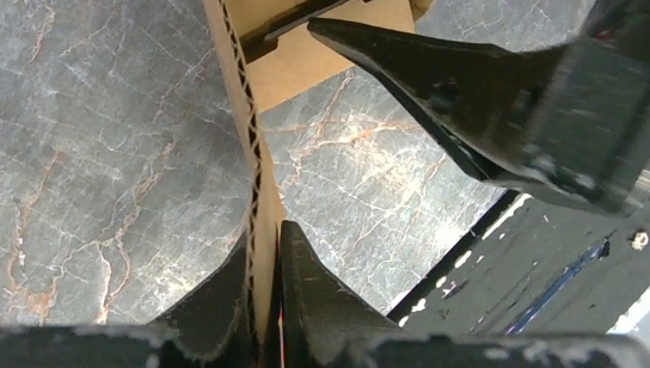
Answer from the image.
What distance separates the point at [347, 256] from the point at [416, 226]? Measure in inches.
Roughly 1.5 inches.

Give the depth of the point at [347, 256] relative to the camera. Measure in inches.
10.2 inches from the camera.

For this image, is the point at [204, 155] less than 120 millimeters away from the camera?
No.

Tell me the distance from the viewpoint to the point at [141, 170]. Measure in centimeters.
About 21.5 centimeters from the camera.

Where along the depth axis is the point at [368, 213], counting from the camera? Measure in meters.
Maybe 0.256 meters.

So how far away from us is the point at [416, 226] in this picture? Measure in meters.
Its depth is about 0.267 meters.

